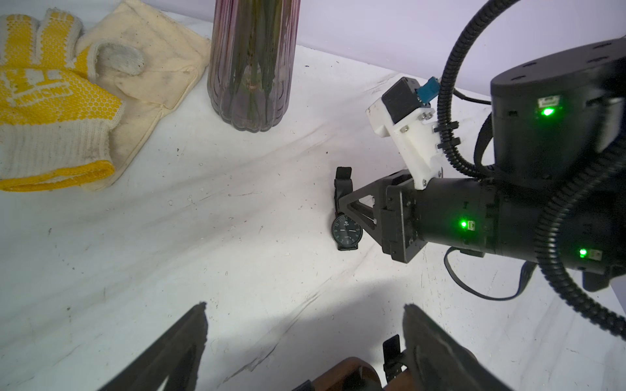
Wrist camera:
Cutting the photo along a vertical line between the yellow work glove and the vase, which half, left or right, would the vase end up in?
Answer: right
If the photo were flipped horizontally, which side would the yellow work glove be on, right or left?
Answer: right
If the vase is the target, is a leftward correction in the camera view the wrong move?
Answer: no
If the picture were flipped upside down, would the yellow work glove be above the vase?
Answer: yes
